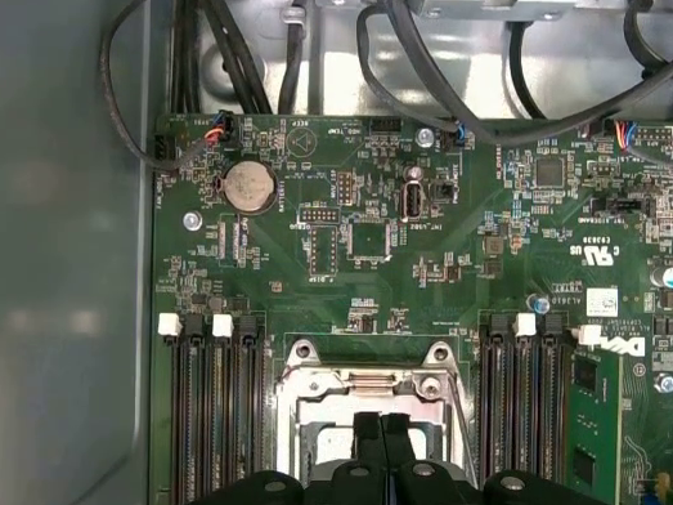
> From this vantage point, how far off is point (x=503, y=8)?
Depth: 13 centimetres.
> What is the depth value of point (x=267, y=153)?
Depth: 21 centimetres.
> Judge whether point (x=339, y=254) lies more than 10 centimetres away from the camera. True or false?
true
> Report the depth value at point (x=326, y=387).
Roughly 20 centimetres.
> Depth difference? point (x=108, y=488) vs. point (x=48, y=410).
Approximately 4 centimetres.
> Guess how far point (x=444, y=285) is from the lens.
It's roughly 21 centimetres from the lens.
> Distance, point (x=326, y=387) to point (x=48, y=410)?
My estimate is 10 centimetres.
